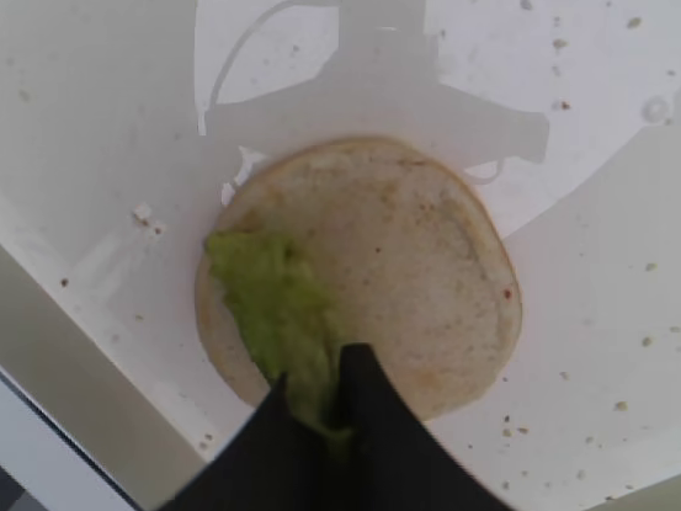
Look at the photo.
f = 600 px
In terms of distance from the camera, does pixel x=485, y=273 exceed the tray near x=628, y=356? True or false? False
what depth is pixel x=306, y=466 at 8.1 centimetres
Length of the straight line joining pixel x=306, y=466 and the tray near x=628, y=356? 13.7 centimetres
